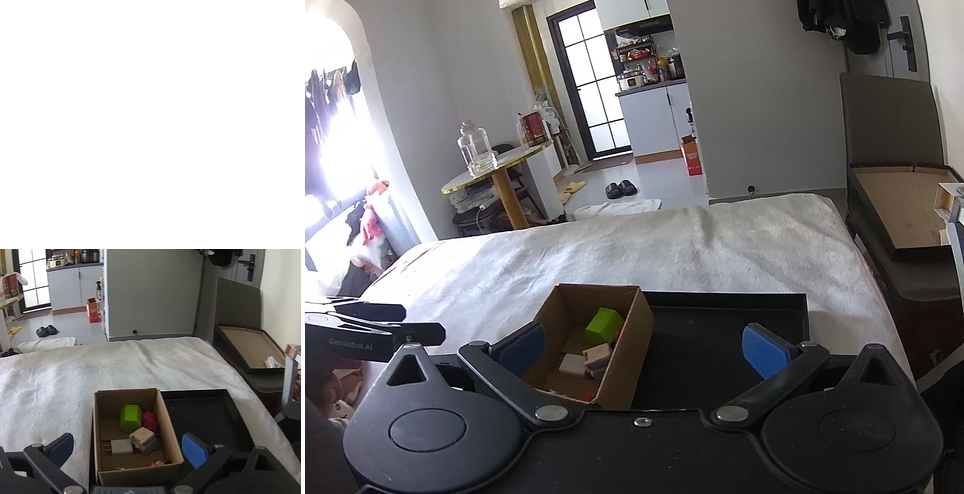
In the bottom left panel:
Question: what depth is the black tray at pixel (x=206, y=409) at
Answer: about 50.6 cm

Question: which one closer to camera, the bed at pixel (x=35, y=384) or the white charger plug at pixel (x=121, y=447)?
Answer: the white charger plug

Question: Range to the dark bench at pixel (x=261, y=381)?
Answer: about 68.2 cm

Question: I want to know how far the cardboard box at pixel (x=175, y=439) is from the camera.
Answer: about 31.7 cm

Question: So how far is the white charger plug at pixel (x=121, y=447) from the cardboard box at pixel (x=175, y=439)?
Answer: about 11.9 cm

Question: Not the pixel distance, the real one: how far is the bed at pixel (x=35, y=384) from the dark bench at pixel (x=261, y=381)?
Answer: about 86.3 cm

